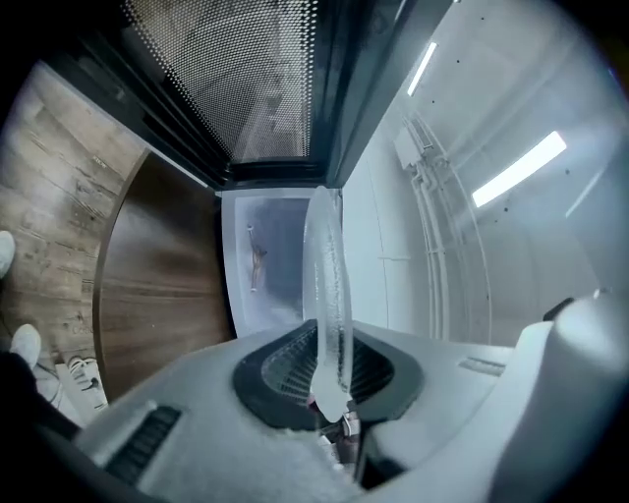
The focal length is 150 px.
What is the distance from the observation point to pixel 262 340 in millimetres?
78

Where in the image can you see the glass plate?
(327, 295)

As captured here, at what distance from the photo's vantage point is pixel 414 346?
0.061 metres
